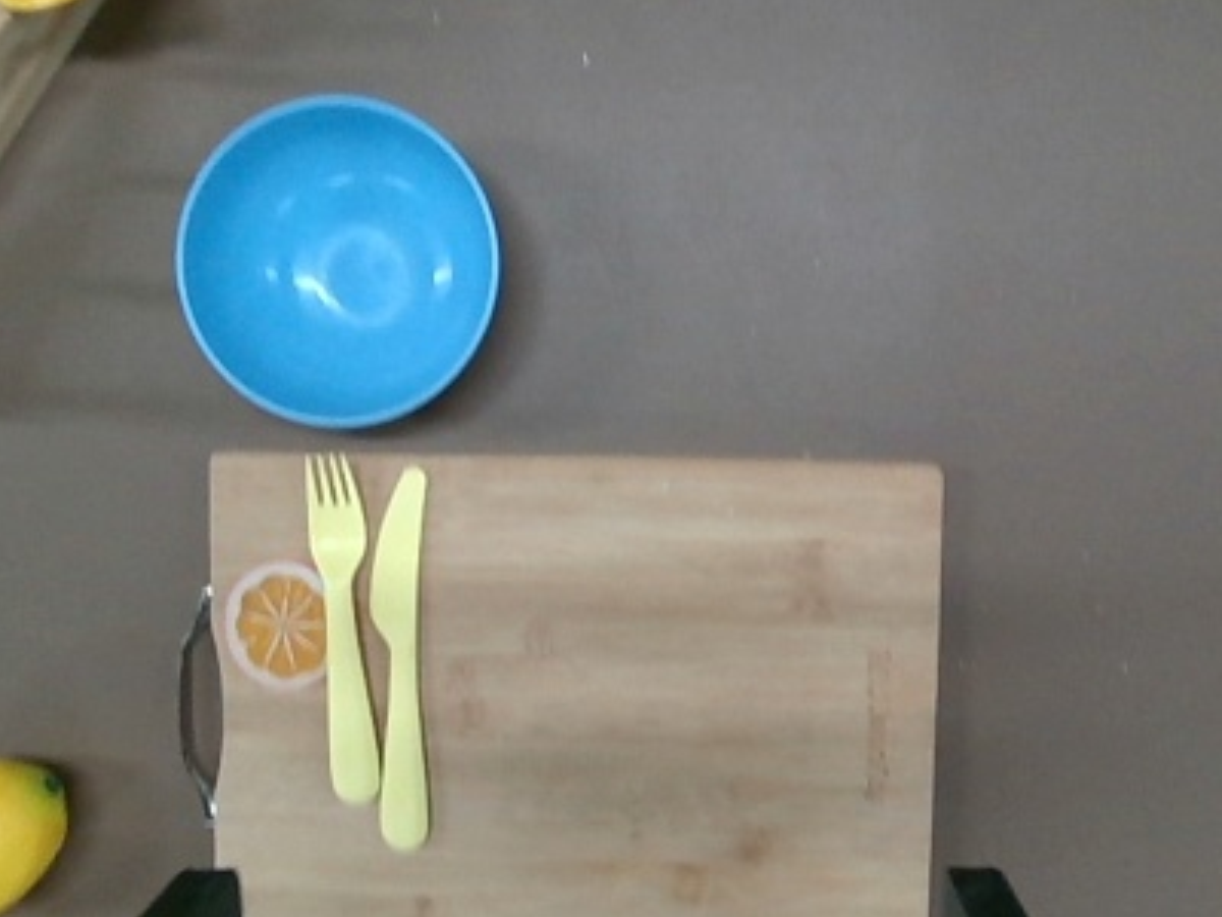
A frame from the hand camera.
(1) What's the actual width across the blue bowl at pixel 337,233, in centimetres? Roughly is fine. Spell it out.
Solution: Thirteen centimetres
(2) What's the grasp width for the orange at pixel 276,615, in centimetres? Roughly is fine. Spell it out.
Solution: Five centimetres
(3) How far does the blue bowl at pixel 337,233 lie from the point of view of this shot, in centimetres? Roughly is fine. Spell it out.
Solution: Fifty-two centimetres
